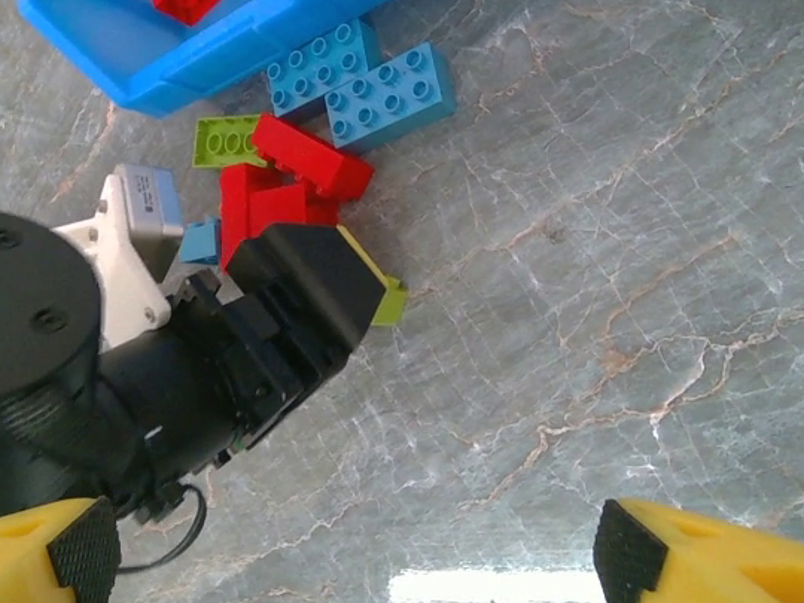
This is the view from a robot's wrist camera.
I'm trying to figure out the layout here. Is the light blue brick at column 408, row 94 on the left or the right of the green brick at column 222, row 139 in the photo?
Right
Up or down: which image direction moves the gripper toward the light blue brick at column 408, row 94?
Up
Would a 200mm forward shift leave the gripper's fingertips beyond the green brick at column 222, row 139? Yes or no?
No
